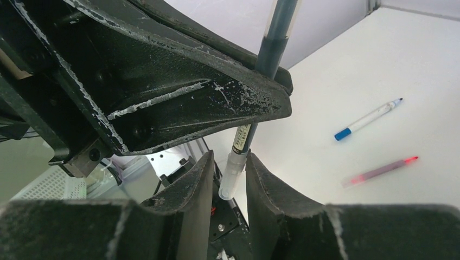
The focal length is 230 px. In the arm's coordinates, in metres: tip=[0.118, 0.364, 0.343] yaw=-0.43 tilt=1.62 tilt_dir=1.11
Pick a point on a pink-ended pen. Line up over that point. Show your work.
Pink-ended pen: at (357, 180)
Spot straight below the gripper: (229, 156)
Gap right in the picture ≈ 0.104 m
Gap up in the picture ≈ 0.136 m (measured in the arm's xy plane; from this camera angle, the point appears below the landing spot)
Picture right, in the arm's axes = (cos(yaw), sin(yaw)) = (cos(-0.43), sin(-0.43)) = (0.909, -0.417)
Picture up, in the arm's axes = (-sin(yaw), cos(yaw)) = (0.417, 0.909)
Move = gap right · picture right + gap up · picture up = 0.104 · (0.909, -0.417) + 0.136 · (0.417, 0.909) = (0.151, 0.080) m
New position = tip + move = (0.118, 0.364) + (0.151, 0.080) = (0.269, 0.444) m
Distance to move = √(0.151² + 0.080²) = 0.171 m
Lined up already (within 0.02 m)? 0.171 ≥ 0.02, so no
